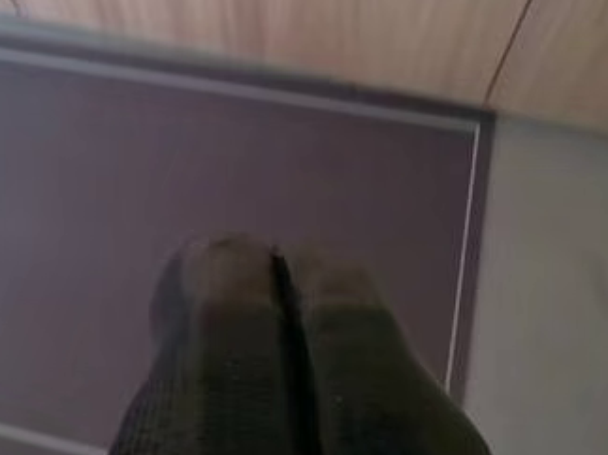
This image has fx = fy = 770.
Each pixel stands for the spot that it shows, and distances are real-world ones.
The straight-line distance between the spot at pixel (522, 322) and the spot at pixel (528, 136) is 0.206 metres.
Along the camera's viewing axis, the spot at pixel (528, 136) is 0.844 metres out.
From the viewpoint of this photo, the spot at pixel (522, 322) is 0.768 metres away.
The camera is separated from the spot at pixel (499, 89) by 0.810 metres.
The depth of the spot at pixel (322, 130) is 0.837 metres.
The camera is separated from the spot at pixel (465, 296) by 0.773 metres.
